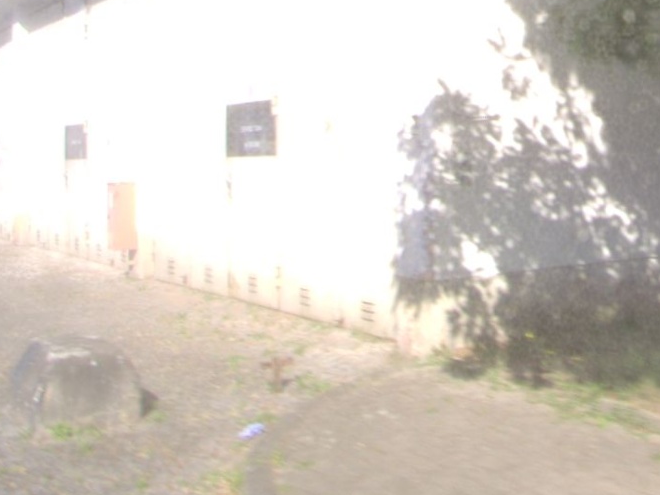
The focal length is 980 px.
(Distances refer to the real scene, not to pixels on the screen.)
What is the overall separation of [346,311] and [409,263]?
126 centimetres

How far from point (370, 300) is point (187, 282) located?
12.6 ft

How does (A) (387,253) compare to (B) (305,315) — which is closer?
(A) (387,253)

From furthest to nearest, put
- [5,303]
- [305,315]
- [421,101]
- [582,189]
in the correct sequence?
[5,303] → [305,315] → [582,189] → [421,101]

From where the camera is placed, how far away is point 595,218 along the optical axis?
7.01 metres

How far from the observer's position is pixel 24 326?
9.10 m

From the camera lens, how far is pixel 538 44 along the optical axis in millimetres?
6682

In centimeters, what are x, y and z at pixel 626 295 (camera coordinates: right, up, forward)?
(222, -37, 720)

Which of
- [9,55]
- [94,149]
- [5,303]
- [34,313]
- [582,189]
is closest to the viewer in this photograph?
[582,189]

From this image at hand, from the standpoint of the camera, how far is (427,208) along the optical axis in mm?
6446

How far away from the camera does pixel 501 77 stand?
6.55m

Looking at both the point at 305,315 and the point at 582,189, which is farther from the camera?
the point at 305,315

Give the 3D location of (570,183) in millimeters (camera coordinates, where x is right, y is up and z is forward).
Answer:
(1717, 428, 6891)

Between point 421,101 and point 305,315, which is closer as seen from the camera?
point 421,101

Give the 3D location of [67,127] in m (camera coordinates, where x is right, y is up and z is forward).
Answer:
(-3.66, 1.70, 15.18)

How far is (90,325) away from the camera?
8.95 m

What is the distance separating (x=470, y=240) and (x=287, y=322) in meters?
2.46

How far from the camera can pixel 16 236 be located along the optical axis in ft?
59.2

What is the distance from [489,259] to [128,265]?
23.3ft

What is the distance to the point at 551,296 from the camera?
6.88 metres

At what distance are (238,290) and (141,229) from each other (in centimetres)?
254

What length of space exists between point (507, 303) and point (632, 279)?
4.00 feet

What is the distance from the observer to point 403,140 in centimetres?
666
